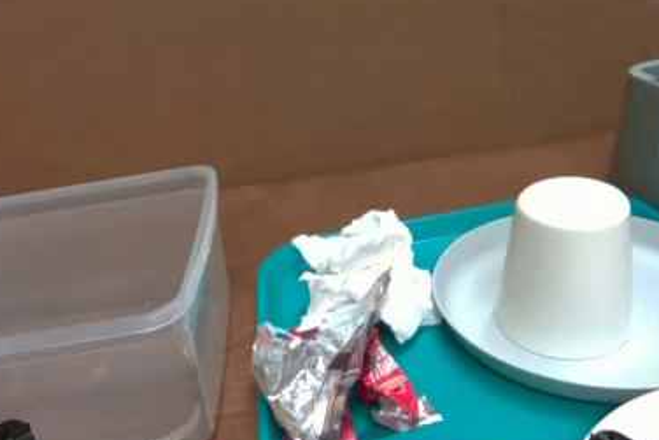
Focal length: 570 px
**Question:** Would the left-right distance between the white cup and the silver foil wrapper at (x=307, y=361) start shrinking if the white cup rolled toward the right of the picture?
A: yes B: no
**Answer:** B

**Question:** Turning the photo upside down by flipping it top to bottom, on which side would the white cup appear, right or left?
A: right B: left
**Answer:** A

